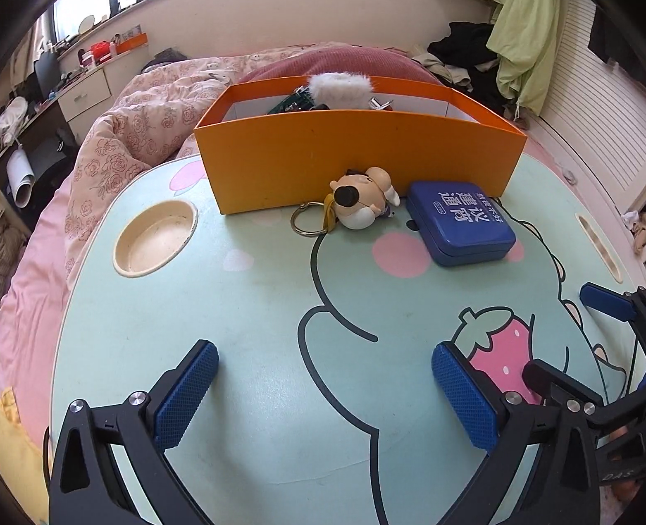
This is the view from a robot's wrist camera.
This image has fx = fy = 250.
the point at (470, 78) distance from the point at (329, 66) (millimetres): 1095
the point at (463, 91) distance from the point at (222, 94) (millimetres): 1127
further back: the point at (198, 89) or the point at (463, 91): point at (463, 91)
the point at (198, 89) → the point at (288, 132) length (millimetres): 505
